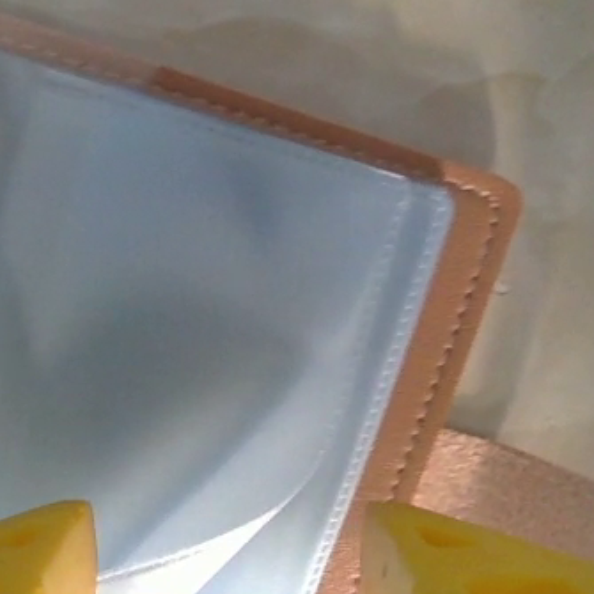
1. Estimate depth: the card holder at pixel (192, 302). A rough figure will do.
It's 0.10 meters away.
2. Say whether I should move up or down, in my camera's view, to point at the card holder at pixel (192, 302).
Direction: up.
